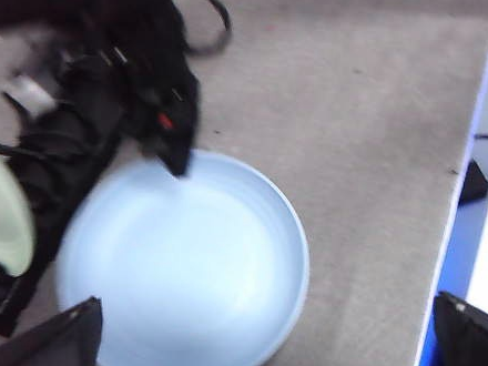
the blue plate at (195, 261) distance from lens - 0.427 meters
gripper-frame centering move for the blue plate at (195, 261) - left 0.062 meters and down 0.119 meters
